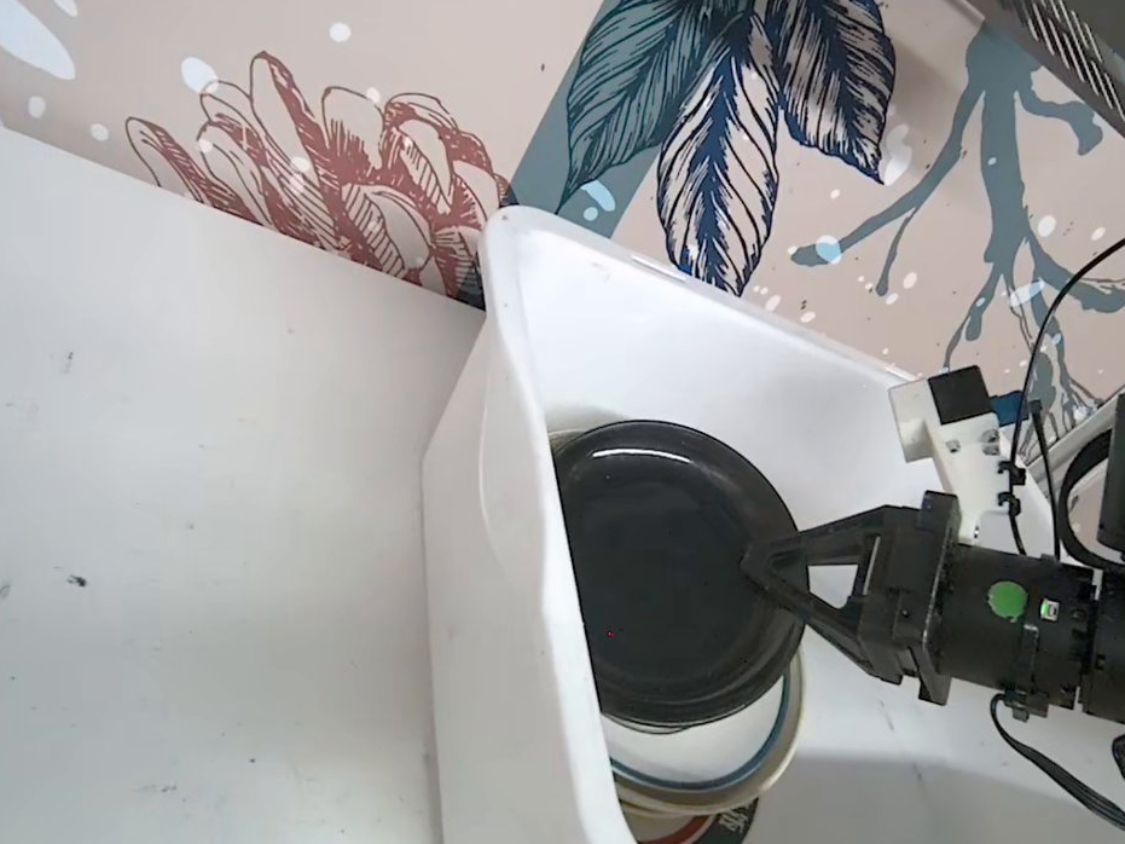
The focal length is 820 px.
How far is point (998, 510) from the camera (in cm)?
41.8
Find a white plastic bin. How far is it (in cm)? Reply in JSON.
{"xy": [909, 825], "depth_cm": 50.3}
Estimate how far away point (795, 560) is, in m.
0.40
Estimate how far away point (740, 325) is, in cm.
47.1
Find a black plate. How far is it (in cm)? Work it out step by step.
Location: (667, 502)
Opposite edges: (661, 423), (717, 718)
Size in pixels = sqrt((717 - 661)^2 + (718 - 423)^2) = 300 px
Physical size ≈ 14.8 cm
Depth = focal length * physical size / size in pixels = 820 * 14.8 / 300 = 40.5 cm
